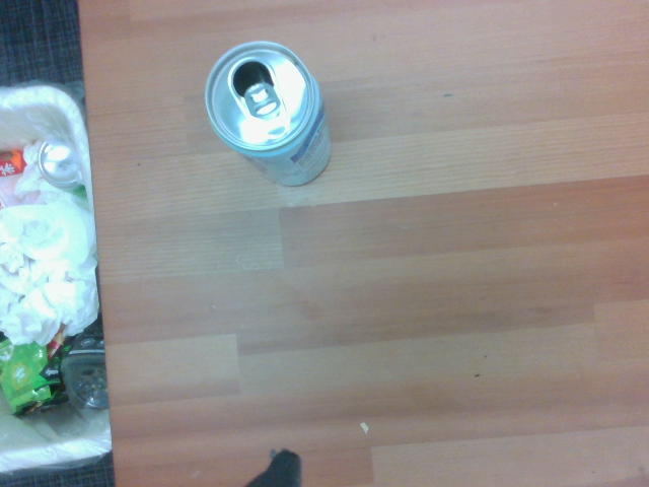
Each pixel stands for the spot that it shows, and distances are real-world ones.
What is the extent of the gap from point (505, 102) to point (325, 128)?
14.9cm

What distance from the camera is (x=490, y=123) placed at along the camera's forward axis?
0.427 meters

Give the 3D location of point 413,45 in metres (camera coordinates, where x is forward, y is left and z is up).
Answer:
(0.428, -0.060, 0.133)

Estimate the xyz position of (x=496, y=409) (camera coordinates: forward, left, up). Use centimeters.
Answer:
(42.2, -11.6, -11.7)

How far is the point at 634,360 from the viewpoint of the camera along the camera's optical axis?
16.60 inches

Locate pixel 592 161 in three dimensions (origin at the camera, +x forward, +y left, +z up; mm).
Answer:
(426, -183, 52)

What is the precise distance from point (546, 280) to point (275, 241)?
0.617ft

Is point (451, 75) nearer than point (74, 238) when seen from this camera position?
Yes

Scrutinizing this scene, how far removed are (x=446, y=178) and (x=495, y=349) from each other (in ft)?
0.402

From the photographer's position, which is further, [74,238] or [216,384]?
[74,238]

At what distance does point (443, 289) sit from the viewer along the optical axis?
0.425 meters

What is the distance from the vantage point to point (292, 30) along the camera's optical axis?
429mm

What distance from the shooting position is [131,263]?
42.7 centimetres

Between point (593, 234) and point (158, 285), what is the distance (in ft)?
0.987

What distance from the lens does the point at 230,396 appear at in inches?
16.72

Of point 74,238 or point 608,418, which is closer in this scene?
point 608,418

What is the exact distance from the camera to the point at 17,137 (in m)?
0.630

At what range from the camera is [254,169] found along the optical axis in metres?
0.427

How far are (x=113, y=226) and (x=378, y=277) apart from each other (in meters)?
0.187

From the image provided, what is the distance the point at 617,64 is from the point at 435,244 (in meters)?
0.176

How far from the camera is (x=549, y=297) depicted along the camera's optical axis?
0.424 metres
